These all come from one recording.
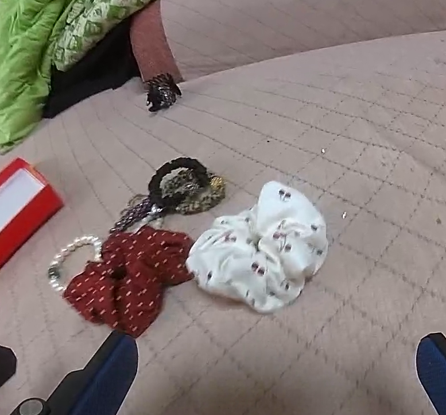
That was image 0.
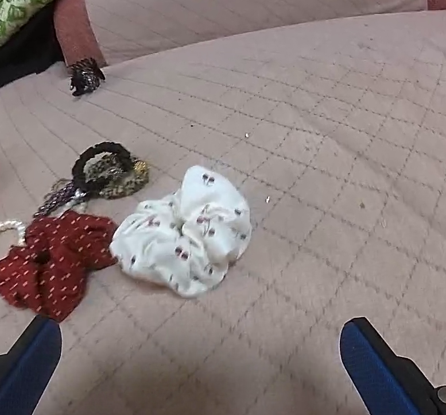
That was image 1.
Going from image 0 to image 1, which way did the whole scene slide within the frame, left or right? left
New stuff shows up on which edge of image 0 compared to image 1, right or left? left
